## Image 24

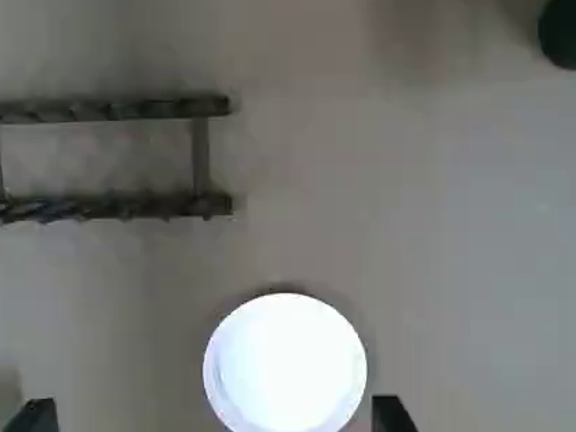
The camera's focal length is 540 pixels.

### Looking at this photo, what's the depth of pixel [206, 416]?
25 inches.

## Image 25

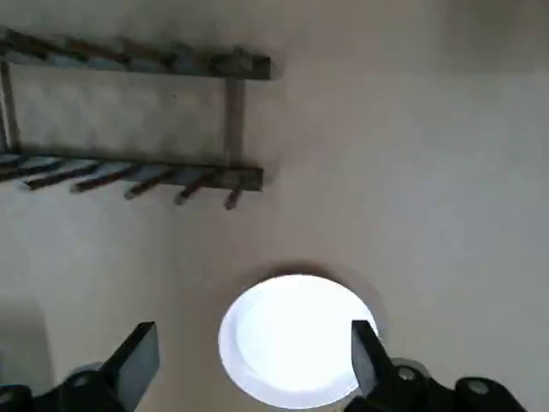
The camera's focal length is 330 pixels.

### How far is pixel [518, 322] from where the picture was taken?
15 inches.

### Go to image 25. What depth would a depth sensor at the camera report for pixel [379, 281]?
15 inches.

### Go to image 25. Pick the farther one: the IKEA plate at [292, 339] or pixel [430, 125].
The IKEA plate at [292, 339].

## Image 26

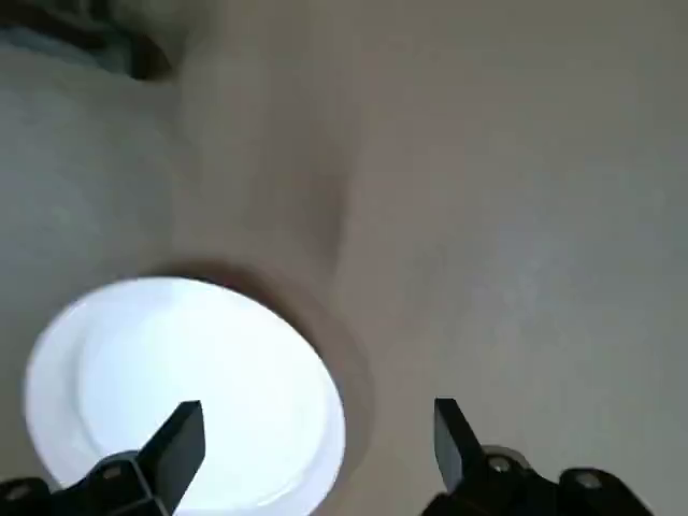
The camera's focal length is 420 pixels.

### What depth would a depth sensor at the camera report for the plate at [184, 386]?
10 inches.

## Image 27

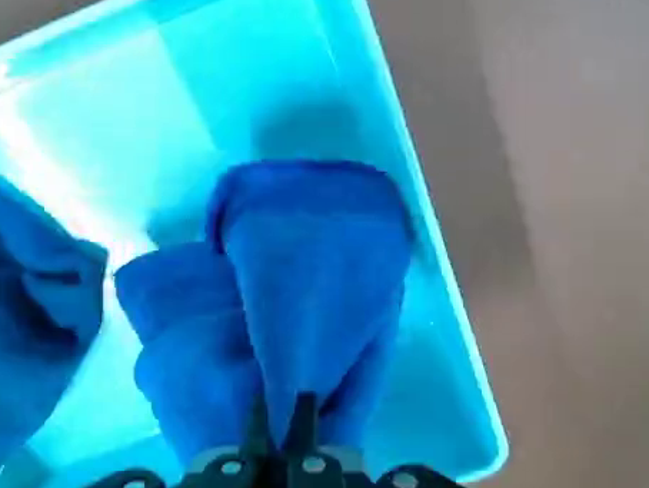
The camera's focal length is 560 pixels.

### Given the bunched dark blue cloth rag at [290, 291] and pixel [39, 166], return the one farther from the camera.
Pixel [39, 166].

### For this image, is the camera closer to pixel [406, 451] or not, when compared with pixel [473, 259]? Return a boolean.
True

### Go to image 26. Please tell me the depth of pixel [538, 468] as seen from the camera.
10 inches.

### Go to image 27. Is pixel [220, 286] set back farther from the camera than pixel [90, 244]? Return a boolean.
False

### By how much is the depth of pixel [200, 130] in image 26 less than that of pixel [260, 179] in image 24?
15 inches.

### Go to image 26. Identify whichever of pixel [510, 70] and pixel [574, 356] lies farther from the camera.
Pixel [574, 356].

